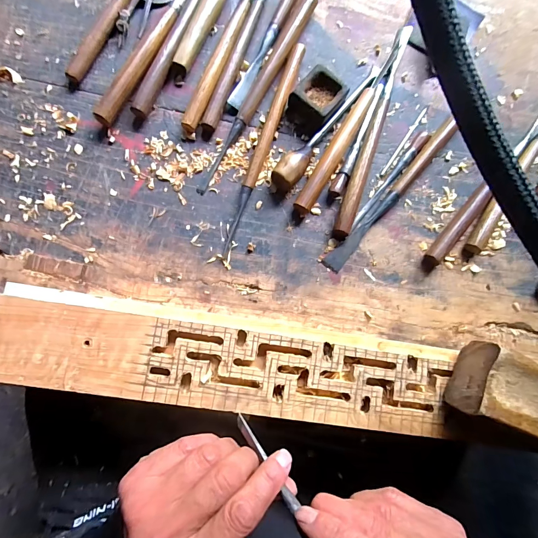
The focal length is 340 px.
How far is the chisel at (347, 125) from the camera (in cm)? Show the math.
Endpoints: (398, 49), (295, 215)
Actual size ≈ 21.2 cm
Size in pixels = √((398 - 295)² + (215 - 49)²) = 195 px
Distance from the camera = focal length × actual size / size in pixels = 340 × 21.2 / 195 = 37.0 cm
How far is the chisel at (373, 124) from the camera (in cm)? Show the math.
Endpoints: (406, 25), (337, 240)
Actual size ≈ 24.6 cm
Size in pixels = √((406 - 337)² + (240 - 25)²) = 226 px
Distance from the camera = focal length × actual size / size in pixels = 340 × 24.6 / 226 = 37.0 cm
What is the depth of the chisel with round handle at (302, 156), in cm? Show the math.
Endpoints: (375, 66), (276, 192)
Actual size ≈ 17.0 cm
Size in pixels = √((375 - 276)² + (192 - 66)²) = 160 px
Distance from the camera = focal length × actual size / size in pixels = 340 × 17.0 / 160 = 36.1 cm
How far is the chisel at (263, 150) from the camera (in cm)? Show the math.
Endpoints: (301, 43), (222, 256)
Actual size ≈ 23.9 cm
Size in pixels = √((301 - 222)² + (256 - 43)²) = 227 px
Distance from the camera = focal length × actual size / size in pixels = 340 × 23.9 / 227 = 35.8 cm
